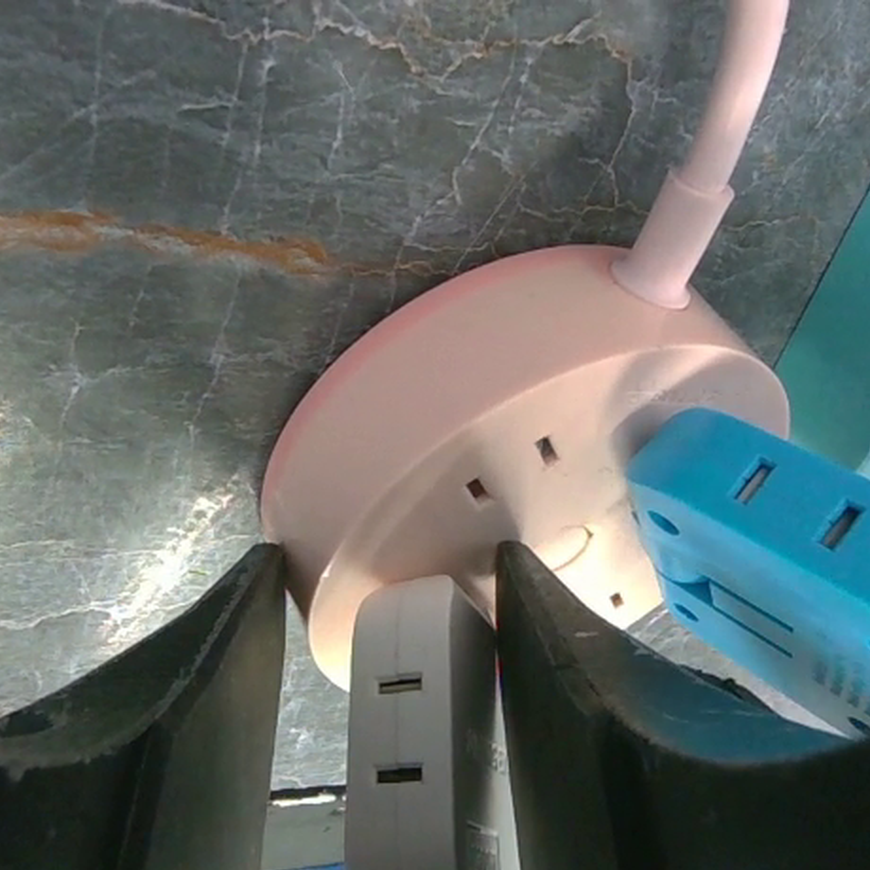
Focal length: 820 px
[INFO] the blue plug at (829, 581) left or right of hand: right
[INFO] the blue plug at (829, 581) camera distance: 11.1 cm
